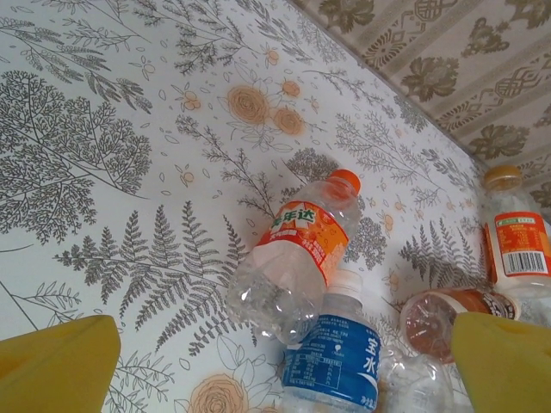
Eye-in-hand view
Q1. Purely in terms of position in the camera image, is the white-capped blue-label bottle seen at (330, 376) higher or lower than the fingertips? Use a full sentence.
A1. The white-capped blue-label bottle seen at (330, 376) is lower in the camera image.

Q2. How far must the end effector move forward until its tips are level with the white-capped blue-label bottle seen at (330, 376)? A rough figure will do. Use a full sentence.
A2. In the pointing direction, the distance still to close between the jaws and the white-capped blue-label bottle seen at (330, 376) is 6 cm.

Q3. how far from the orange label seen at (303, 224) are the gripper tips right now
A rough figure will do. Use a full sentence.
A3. The orange label seen at (303, 224) lies roughly 14 cm from the fingertips.

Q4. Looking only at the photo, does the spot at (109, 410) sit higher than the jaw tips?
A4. No.

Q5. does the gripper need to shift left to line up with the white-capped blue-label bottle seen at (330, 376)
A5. no

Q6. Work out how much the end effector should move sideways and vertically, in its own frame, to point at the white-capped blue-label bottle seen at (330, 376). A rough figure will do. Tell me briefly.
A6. Move the gripper 3 cm right and 10 cm down.

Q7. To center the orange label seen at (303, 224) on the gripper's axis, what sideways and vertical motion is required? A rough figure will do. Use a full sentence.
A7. It's 1 cm right and 4 cm down in the gripper's frame.

